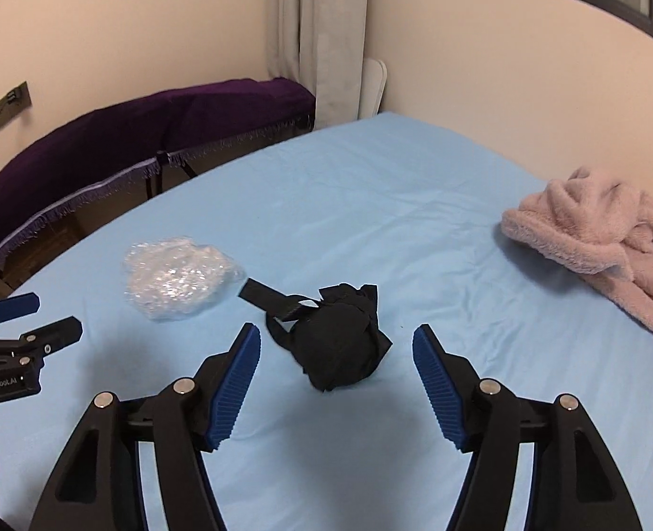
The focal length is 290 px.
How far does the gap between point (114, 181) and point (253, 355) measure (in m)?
0.710

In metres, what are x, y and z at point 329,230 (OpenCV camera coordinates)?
(0.004, -0.049, 0.413)

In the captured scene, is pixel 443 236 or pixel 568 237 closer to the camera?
pixel 568 237

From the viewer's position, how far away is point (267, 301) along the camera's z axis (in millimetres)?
224

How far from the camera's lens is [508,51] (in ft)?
1.443

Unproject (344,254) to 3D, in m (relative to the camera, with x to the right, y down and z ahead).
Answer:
(0.024, -0.015, 0.381)

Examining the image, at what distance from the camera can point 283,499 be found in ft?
0.624

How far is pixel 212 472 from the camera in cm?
20.3

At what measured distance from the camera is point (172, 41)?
632 millimetres

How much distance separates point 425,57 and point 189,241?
2.478 feet

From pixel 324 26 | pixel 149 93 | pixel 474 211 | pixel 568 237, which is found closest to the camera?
pixel 568 237

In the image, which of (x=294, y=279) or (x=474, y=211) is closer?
(x=294, y=279)

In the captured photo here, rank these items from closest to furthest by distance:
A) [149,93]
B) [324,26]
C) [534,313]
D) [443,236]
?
[534,313], [443,236], [324,26], [149,93]

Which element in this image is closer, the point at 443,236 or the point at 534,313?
the point at 534,313

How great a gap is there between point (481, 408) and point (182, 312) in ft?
1.060

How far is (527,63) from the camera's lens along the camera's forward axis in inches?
16.60

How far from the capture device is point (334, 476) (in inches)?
8.10

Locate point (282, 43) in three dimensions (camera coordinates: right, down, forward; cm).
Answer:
(-15.7, -74.1, 76.4)

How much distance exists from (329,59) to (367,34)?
187mm

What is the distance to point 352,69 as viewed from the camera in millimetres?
695

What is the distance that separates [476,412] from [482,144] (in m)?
0.774

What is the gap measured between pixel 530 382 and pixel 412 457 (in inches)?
6.18

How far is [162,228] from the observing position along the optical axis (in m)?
0.433
